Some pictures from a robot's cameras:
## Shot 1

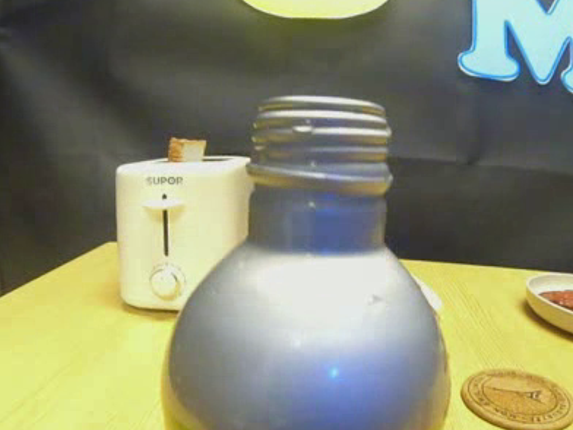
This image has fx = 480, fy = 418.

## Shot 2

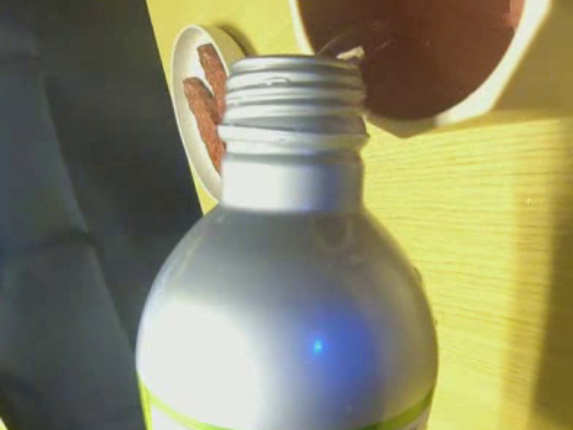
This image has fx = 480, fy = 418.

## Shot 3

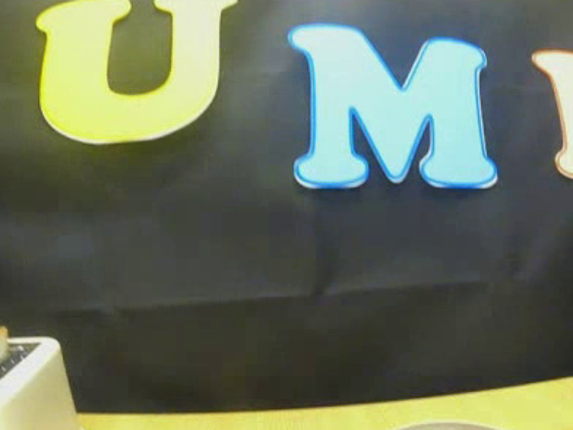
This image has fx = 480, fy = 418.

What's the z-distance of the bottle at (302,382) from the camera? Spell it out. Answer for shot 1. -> three inches
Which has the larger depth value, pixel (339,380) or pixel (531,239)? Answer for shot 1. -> pixel (531,239)
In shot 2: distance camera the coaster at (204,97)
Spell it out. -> twenty inches
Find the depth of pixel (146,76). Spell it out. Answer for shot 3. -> twenty-seven inches
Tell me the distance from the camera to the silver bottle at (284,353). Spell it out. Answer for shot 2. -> three inches
